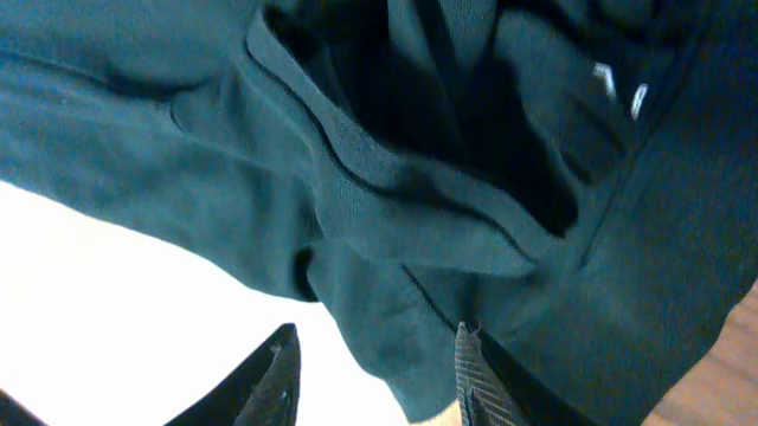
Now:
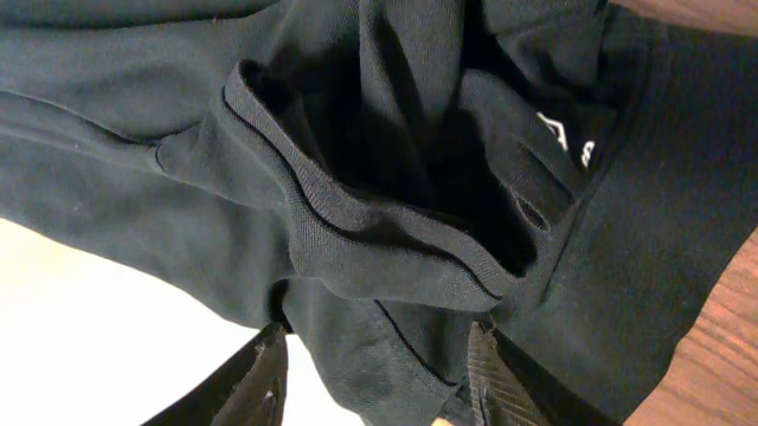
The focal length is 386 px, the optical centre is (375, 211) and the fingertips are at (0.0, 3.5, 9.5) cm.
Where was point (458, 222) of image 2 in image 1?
[493, 179]
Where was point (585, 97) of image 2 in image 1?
[637, 37]
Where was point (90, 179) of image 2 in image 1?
[112, 150]
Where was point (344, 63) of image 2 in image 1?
[370, 8]
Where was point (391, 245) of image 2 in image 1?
[422, 203]
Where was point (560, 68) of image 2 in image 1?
[610, 5]
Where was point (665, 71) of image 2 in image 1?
[733, 5]
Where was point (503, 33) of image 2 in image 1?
out of view
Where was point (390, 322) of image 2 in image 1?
[418, 288]
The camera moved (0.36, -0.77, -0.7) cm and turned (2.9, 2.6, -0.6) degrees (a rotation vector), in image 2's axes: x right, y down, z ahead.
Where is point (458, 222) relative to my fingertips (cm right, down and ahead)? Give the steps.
Same point in image 1: (493, 179)
Lens distortion: small
With the camera's turn undone = (493, 179) rotated by (-2.9, -2.6, 0.6) degrees = (474, 200)
Disparity in y = 200 - 222 = -22 px
Pixels from centre = 200 - 211 = -11 px
Depth = (focal length * move down - pixels from centre * move ahead) / disparity = (386 * (-0.77) - (-11) * (-0.7)) / (-22) = (-297.22 - 7.7) / (-22) = -304.92 / (-22) = 13.9 cm
Right of the camera = (x - centre x) * depth / focal length = (458 - 375) * 13.9 / 386 = 3.0 cm
Down from the camera = (y - centre y) * depth / focal length = (222 - 211) * 13.9 / 386 = 0.4 cm
Offset = (right, down, depth) - fingertips = (3.0, 0.4, 13.9) - (0.0, 3.5, 9.5) = (3.0, -3.1, 4.4) cm
Between the fingers? no
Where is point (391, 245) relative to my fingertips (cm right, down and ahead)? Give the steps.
Same point in image 1: (422, 203)
Lens distortion: small
With the camera's turn undone = (422, 203) rotated by (-2.9, -2.6, 0.6) degrees = (404, 223)
Disparity in y = 223 - 245 = -22 px
Pixels from centre = 223 - 211 = 12 px
Depth = (focal length * move down - pixels from centre * move ahead) / disparity = (386 * (-0.77) - 12 * (-0.7)) / (-22) = (-297.22 - (-8.4)) / (-22) = -288.82 / (-22) = 13.1 cm
Right of the camera = (x - centre x) * depth / focal length = (391 - 375) * 13.1 / 386 = 0.5 cm
Down from the camera = (y - centre y) * depth / focal length = (245 - 211) * 13.1 / 386 = 1.2 cm
Offset = (right, down, depth) - fingertips = (0.5, 1.2, 13.1) - (0.0, 3.5, 9.5) = (0.5, -2.3, 3.6) cm
Between the fingers? no
